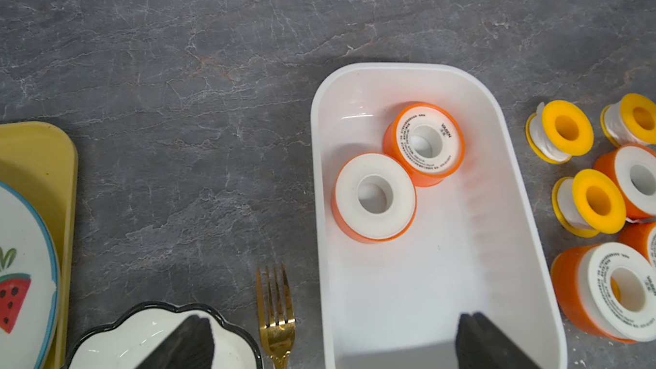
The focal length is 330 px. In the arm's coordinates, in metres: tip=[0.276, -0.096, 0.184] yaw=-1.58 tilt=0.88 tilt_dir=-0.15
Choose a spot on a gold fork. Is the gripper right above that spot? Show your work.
Gold fork: pixel (276, 320)
Where the gripper would land: (295, 304)
Offset right in the image ~ -0.014 m
Offset up in the image ~ -0.010 m
Image right, in the arm's axes = (cos(yaw), sin(yaw)) = (cos(-1.58), sin(-1.58)) = (-0.009, -1.000)
Image up, in the arm's axes = (-sin(yaw), cos(yaw)) = (1.000, -0.009)
Move = offset right * image right + offset up * image up = -0.014 * (-0.009, -1.000) + (-0.010) * (1.000, -0.009) = (-0.010, 0.014) m
Target = tip + move = (0.276, -0.096) + (-0.010, 0.014) = (0.266, -0.082) m
Length of the move = sqrt((-0.010)**2 + 0.014**2) = 0.017 m
Lined up (within 0.02 m)? 0.017 < 0.02, so yes
